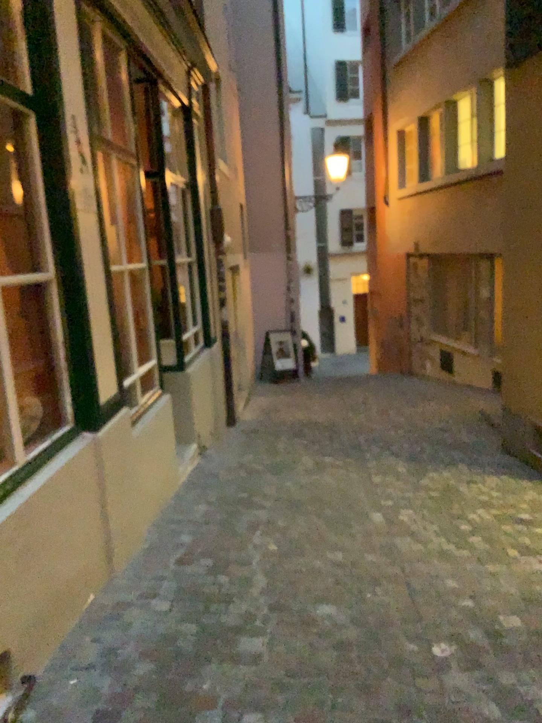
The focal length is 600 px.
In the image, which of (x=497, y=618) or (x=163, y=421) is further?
(x=163, y=421)

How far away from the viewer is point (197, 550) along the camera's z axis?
343 cm

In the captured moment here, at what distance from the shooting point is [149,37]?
14.6 ft

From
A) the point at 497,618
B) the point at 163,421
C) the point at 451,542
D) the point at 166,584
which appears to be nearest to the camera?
the point at 497,618

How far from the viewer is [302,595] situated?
2.89 m

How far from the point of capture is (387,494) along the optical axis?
14.6 ft

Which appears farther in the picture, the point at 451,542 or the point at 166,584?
the point at 451,542

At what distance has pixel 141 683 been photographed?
219 centimetres

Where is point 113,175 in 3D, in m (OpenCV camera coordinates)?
(-0.93, -1.05, 3.56)

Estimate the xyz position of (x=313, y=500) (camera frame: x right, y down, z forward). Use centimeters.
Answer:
(31, 105, 432)

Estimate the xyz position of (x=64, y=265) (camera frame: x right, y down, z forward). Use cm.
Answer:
(-99, -43, 293)

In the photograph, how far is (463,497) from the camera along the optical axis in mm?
4332

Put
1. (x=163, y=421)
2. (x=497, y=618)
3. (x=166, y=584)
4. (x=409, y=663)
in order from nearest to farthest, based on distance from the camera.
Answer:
(x=409, y=663), (x=497, y=618), (x=166, y=584), (x=163, y=421)

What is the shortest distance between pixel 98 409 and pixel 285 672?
1626 millimetres

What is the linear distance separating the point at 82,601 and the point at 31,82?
93.5 inches

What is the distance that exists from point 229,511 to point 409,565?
1.35 m

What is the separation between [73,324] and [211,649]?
1.62 meters

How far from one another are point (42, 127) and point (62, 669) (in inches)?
91.1

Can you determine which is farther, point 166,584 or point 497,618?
point 166,584

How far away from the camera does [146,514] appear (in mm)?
3953

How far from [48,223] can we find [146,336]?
1.85m

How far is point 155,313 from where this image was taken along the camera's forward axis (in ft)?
15.8

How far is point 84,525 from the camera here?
9.37ft
